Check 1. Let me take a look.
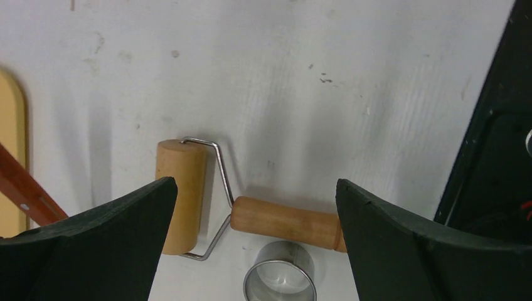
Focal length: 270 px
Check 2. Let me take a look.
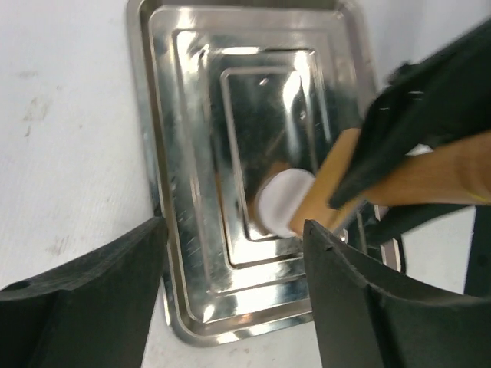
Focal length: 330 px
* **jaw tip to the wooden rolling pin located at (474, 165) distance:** 10.2 centimeters
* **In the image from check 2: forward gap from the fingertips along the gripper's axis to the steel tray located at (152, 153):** 14.1 centimeters
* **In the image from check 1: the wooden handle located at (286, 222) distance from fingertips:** 7.7 centimeters
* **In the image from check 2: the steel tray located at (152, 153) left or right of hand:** Left
